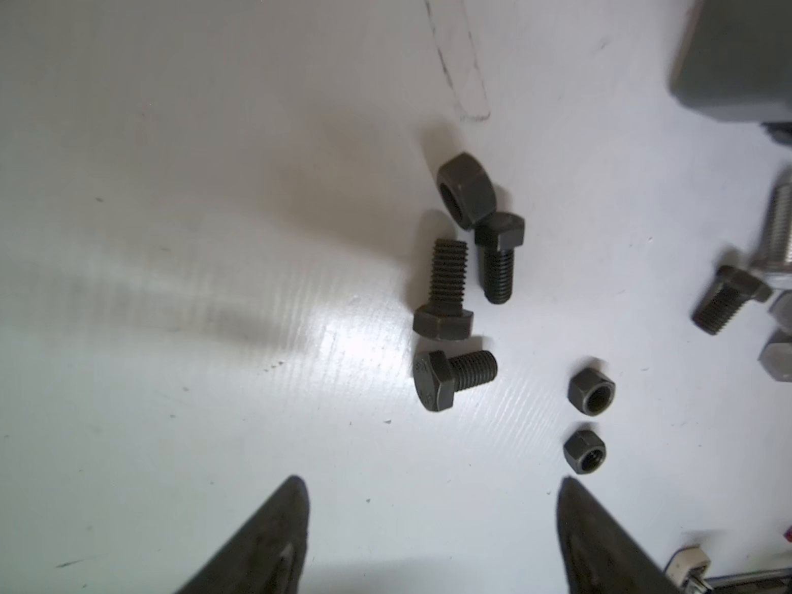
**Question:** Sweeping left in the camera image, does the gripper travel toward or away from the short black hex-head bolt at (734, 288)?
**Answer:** away from

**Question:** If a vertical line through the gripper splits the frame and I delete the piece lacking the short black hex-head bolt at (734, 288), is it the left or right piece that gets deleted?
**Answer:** left

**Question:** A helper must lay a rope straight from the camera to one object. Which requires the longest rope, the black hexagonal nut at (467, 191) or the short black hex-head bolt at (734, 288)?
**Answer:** the short black hex-head bolt

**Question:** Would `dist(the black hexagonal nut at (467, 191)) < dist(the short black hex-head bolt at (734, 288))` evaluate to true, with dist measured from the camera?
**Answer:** yes

